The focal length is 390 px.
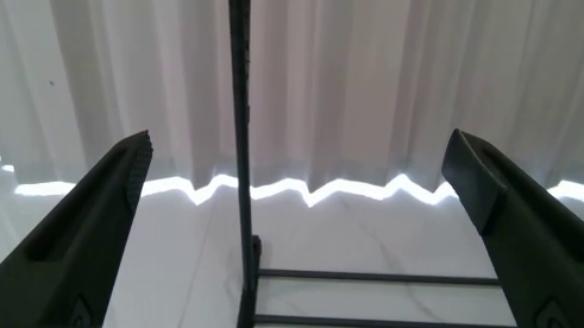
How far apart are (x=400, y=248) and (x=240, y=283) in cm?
47.0

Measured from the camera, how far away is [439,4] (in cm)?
110.8

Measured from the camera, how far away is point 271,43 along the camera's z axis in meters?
1.15

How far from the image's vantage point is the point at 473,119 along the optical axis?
1.28 meters

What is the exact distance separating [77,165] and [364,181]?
998mm

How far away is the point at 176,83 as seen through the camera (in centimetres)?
119.9

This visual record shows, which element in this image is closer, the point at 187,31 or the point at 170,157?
the point at 187,31

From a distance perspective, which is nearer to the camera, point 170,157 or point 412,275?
point 412,275

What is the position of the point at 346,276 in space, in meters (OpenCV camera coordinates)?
(0.142, 0.294, 1.031)

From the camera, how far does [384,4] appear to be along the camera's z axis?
3.598 ft

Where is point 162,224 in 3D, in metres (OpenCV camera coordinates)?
(-0.392, 0.182, 1.157)

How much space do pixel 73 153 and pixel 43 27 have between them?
422mm

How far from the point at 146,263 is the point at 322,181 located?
2.060 ft

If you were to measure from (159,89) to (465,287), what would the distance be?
41.31 inches

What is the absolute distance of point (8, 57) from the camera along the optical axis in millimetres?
1132

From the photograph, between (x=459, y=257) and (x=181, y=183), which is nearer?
(x=459, y=257)

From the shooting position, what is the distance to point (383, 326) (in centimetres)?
91.5

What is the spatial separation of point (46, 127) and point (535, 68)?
1560 millimetres

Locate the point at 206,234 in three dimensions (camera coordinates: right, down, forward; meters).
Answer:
(-0.252, 0.209, 1.135)

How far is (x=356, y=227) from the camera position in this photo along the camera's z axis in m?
1.20

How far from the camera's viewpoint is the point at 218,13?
1.10 meters
